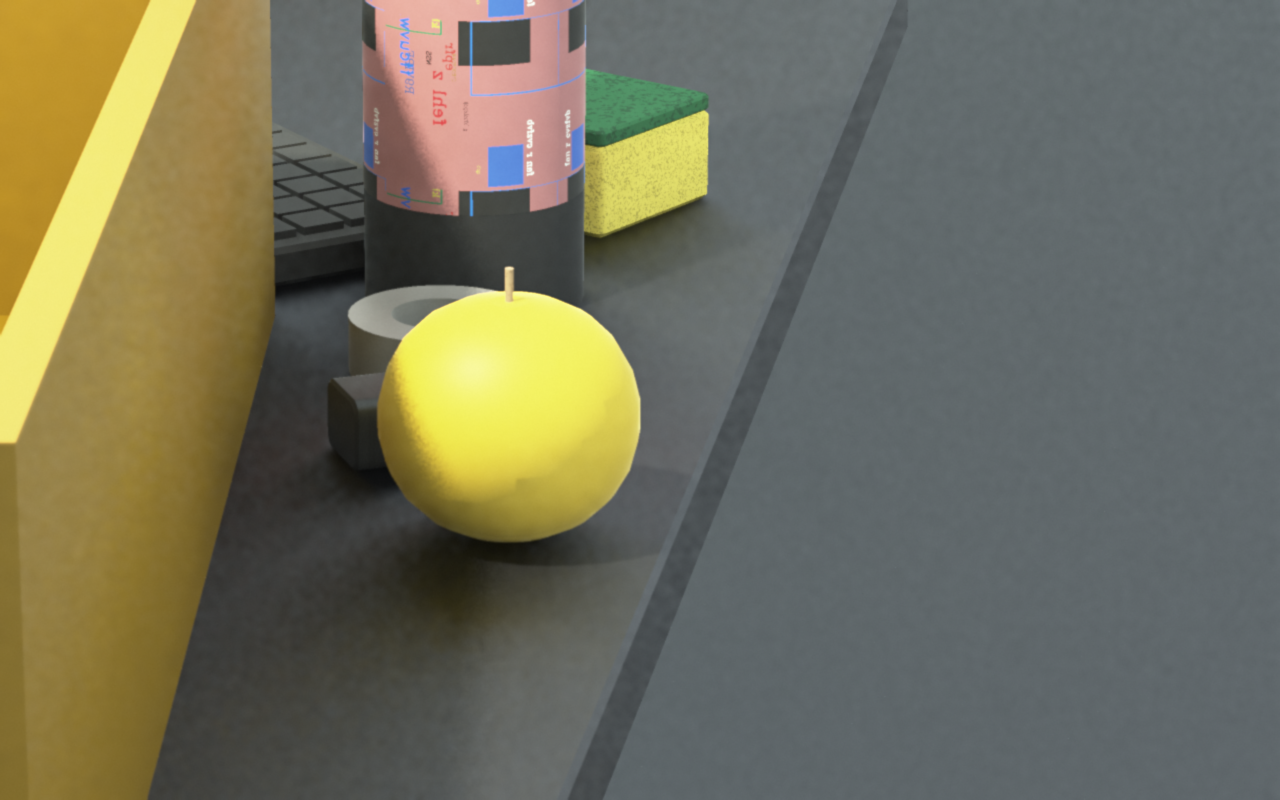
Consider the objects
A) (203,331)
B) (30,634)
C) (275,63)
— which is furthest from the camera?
(275,63)

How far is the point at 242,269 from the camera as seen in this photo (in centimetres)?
139.0

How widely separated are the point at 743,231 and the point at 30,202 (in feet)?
0.895

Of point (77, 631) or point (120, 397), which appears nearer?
point (77, 631)

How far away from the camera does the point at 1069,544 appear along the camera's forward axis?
3.717 metres

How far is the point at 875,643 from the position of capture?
11.504 feet

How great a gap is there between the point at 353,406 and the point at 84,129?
0.179 meters

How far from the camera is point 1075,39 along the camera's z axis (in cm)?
530.6

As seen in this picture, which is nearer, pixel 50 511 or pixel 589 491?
pixel 50 511

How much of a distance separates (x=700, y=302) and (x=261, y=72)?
18.3 cm

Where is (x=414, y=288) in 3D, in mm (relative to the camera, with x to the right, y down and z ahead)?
(-76, -37, 1483)

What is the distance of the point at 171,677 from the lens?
119.4 centimetres

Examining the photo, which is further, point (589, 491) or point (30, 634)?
point (589, 491)

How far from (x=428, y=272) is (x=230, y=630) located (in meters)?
0.279

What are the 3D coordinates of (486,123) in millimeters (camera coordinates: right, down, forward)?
(-51, -92, 1481)

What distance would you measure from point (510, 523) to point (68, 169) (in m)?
0.274

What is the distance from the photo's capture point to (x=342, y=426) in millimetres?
1375

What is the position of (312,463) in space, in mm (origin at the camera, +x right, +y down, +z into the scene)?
(-102, 20, 1377)

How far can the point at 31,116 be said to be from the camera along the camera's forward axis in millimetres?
1479

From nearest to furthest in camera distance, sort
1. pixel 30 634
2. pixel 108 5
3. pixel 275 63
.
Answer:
pixel 30 634
pixel 108 5
pixel 275 63

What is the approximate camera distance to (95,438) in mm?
1023

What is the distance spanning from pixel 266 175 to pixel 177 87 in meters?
0.282

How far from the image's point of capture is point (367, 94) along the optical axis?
1.502 metres
